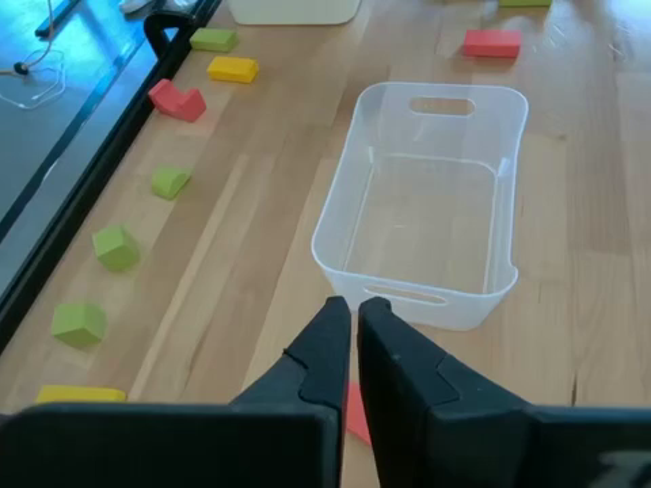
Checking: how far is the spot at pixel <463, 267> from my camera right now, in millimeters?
378mm
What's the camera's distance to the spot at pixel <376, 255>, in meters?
0.396m
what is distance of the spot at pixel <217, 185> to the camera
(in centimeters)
47.3cm
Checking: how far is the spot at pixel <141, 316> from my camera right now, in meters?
0.394m
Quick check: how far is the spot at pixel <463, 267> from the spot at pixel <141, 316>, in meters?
0.289m
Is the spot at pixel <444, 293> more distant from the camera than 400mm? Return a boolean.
false
